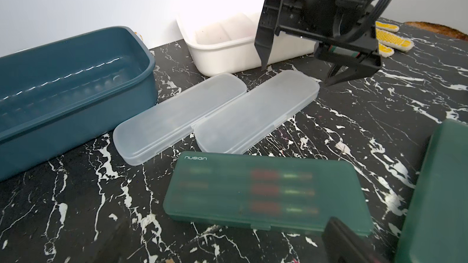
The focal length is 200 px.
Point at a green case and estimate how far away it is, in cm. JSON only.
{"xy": [282, 194], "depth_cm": 20.1}
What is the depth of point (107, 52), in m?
0.431
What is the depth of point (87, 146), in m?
0.294
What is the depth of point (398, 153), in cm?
24.6
